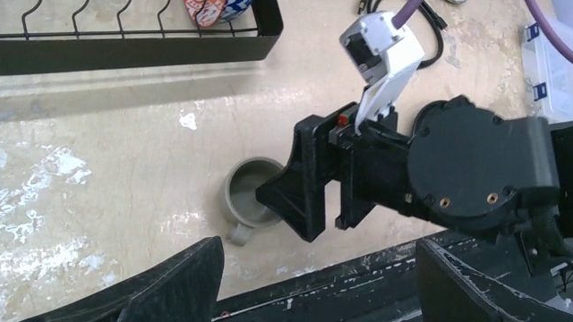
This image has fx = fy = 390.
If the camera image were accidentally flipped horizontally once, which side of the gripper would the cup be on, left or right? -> right
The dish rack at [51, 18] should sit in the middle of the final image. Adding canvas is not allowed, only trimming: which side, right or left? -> right
